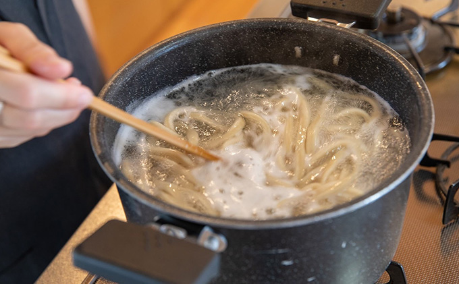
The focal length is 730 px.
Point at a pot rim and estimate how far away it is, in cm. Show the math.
Position in the image: (287, 220)
Endpoints: (95, 153), (433, 129)
Size in the image = √((433 - 95)² + (153 - 129)²) = 339 px
Actual size ≈ 22.0 cm
Distance = focal length × actual size / size in the image = 730 × 22.0 / 339 = 47.4 cm
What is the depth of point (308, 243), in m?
0.483
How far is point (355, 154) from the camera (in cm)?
60.0
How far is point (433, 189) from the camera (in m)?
0.662
